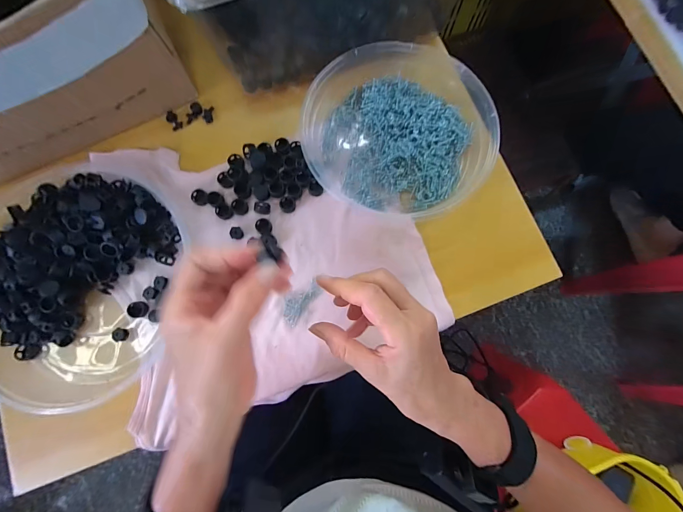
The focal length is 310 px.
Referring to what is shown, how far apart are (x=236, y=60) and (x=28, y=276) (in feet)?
1.014

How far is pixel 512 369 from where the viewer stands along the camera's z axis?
2.054ft

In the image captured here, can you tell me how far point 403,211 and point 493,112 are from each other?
138 millimetres

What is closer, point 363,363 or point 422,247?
point 363,363

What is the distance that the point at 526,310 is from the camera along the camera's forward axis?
2.804ft

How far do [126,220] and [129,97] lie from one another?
0.431 ft

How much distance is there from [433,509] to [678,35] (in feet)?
2.239

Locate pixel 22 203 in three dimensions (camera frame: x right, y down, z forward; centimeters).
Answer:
(-33.1, -5.5, 32.0)

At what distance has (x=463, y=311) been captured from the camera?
0.327 metres

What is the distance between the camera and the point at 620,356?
0.811m

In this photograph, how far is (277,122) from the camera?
1.247ft

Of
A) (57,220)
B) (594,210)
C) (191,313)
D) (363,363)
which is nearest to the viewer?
(191,313)

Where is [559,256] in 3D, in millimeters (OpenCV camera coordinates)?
(642, 1, 901)

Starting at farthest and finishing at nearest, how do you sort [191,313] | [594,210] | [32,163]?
[594,210] > [32,163] > [191,313]

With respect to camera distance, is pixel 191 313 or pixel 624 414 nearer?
pixel 191 313

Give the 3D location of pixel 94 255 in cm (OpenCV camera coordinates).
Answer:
(-24.5, -0.1, 30.5)

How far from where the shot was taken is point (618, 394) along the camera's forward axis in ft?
2.632

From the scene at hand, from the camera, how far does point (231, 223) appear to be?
0.340 meters

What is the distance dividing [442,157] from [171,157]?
306mm

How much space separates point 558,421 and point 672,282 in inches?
15.33

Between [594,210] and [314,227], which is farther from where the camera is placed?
[594,210]

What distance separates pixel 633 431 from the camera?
78.9 centimetres

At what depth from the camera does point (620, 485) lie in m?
0.491
